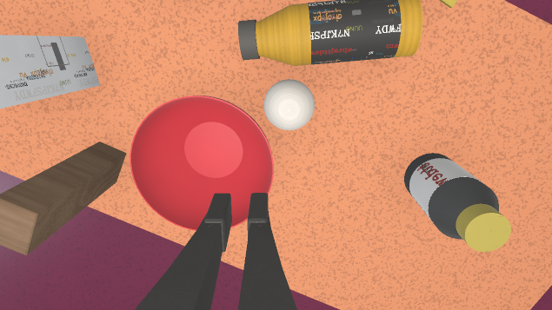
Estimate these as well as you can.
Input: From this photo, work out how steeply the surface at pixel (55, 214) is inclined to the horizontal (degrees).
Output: 90
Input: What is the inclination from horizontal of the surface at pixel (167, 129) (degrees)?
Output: 49
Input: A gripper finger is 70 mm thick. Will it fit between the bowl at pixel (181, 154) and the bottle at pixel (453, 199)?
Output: Yep.
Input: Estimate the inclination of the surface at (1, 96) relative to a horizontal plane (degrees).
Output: 90
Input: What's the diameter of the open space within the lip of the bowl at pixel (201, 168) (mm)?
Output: 115
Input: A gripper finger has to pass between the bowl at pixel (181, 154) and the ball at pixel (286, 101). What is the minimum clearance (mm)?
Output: 11
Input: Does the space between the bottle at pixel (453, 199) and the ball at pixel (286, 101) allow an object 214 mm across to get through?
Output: Nope.
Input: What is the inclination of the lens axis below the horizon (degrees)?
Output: 71
